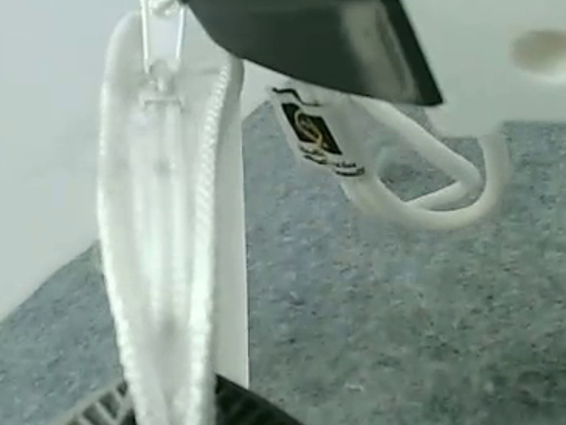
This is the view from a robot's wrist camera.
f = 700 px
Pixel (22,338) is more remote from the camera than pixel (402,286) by 0.140 m.
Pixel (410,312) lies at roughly 0.312 m from the camera.
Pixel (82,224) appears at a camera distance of 0.557 m.
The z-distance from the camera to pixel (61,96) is 0.519 m.
